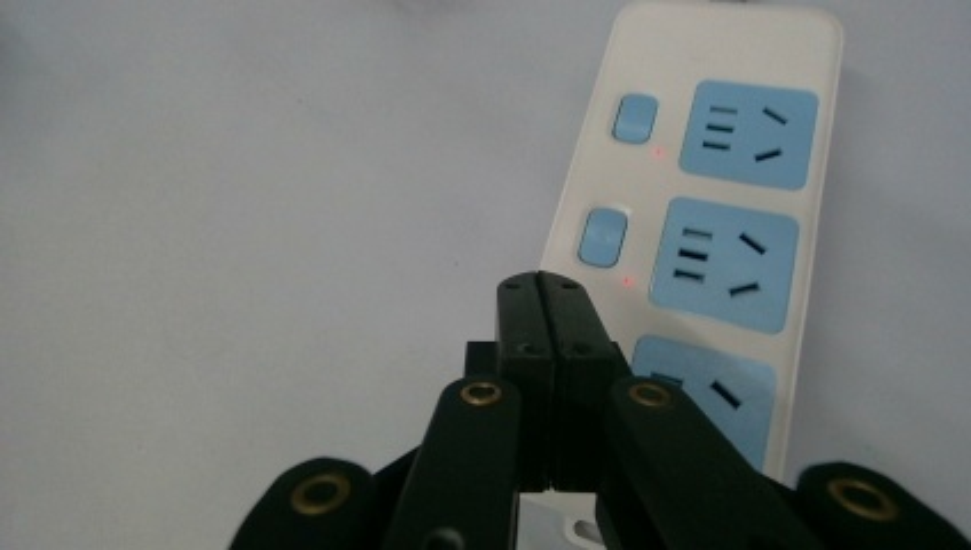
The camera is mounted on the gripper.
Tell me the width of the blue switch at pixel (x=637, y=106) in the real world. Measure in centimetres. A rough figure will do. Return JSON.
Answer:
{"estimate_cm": 1}
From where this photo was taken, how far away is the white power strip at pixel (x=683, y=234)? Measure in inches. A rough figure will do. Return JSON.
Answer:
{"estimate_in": 5}
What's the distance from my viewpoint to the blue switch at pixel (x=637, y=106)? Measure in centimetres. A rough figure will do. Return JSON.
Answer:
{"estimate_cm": 15}
